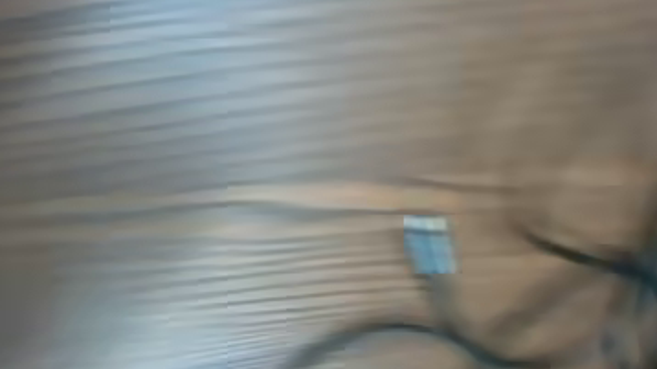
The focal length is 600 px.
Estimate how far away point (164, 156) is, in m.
0.207
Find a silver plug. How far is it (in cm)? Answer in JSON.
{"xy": [428, 250], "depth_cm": 26.4}
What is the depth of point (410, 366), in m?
0.284
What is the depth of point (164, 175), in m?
0.210
